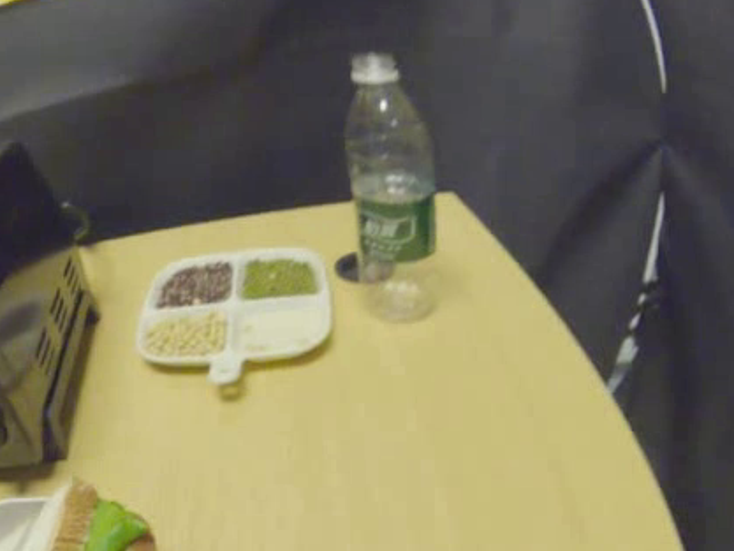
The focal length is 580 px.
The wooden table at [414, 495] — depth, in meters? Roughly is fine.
0.31
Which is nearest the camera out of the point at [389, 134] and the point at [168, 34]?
point at [389, 134]
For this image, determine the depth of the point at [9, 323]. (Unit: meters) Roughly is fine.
0.29
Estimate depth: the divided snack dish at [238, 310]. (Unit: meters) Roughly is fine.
0.45
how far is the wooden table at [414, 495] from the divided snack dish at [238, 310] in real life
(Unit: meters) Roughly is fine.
0.22
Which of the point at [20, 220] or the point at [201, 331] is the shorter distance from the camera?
point at [20, 220]
